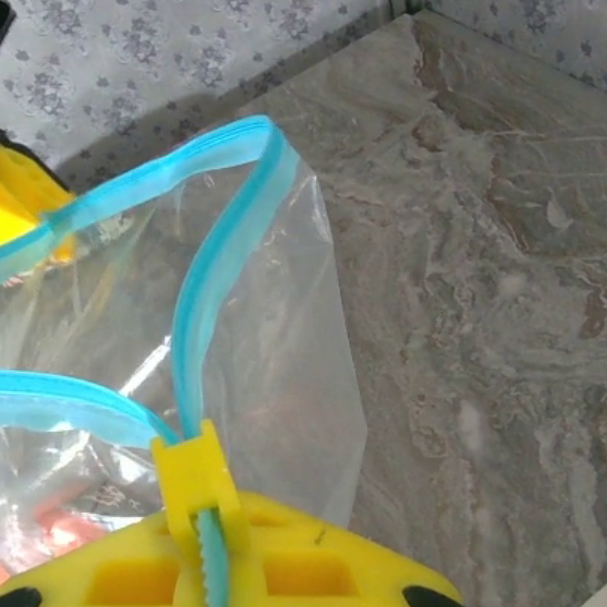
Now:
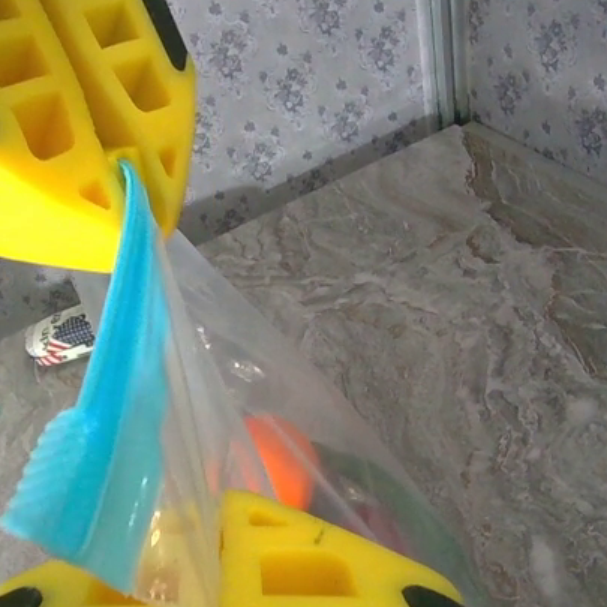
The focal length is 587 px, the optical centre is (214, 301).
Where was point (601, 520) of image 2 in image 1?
[523, 381]
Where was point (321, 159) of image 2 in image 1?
[272, 60]
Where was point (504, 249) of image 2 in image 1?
[448, 137]
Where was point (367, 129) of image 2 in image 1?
[318, 25]
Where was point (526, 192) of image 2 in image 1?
[472, 78]
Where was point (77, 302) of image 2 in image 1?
hidden
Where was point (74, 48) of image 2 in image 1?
moved
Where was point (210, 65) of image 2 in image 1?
out of view
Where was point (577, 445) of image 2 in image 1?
[506, 317]
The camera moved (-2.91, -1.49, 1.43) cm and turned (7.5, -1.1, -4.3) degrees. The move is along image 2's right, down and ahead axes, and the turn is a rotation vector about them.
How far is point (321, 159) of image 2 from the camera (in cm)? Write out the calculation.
In image 1: (272, 60)
Lens distortion: small
With the camera's turn undone = (272, 60) rotated by (-7.5, 1.1, 4.3) degrees = (295, 150)
Disparity in x = 295 - 321 = -26 px
Pixels from centre = 295 - 214 = 81 px
Depth = (focal length · move right - pixels from centre · move ahead) / disparity = (587 · (-2.91) - 81 · 1.43) / (-26) = (-1708.17 - 115.83) / (-26) = -1824 / (-26) = 70.2 cm
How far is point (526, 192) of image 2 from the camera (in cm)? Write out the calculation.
In image 1: (472, 78)
Lens distortion: small
With the camera's turn undone = (472, 78) rotated by (-7.5, 1.1, 4.3) degrees = (488, 180)
Disparity in x = 488 - 526 = -38 px
Pixels from centre = 488 - 214 = 274 px
Depth = (focal length · move right - pixels from centre · move ahead) / disparity = (587 · (-2.91) - 274 · 1.43) / (-38) = (-1708.17 - 391.82) / (-38) = -2099.99 / (-38) = 55.3 cm
